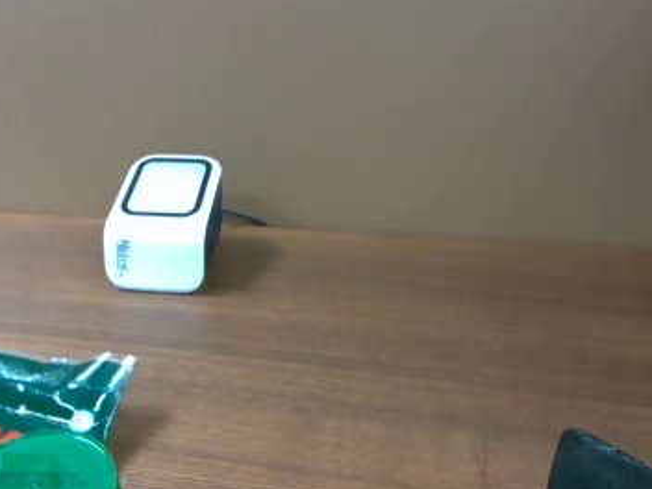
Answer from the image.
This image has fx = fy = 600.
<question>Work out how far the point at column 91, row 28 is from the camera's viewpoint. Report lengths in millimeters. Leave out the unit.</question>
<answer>572</answer>
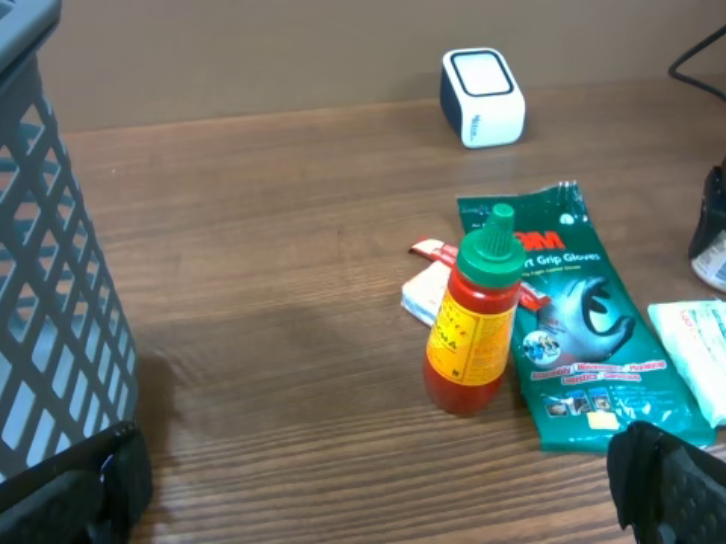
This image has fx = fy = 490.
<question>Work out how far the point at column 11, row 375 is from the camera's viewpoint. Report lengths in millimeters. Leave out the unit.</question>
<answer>208</answer>
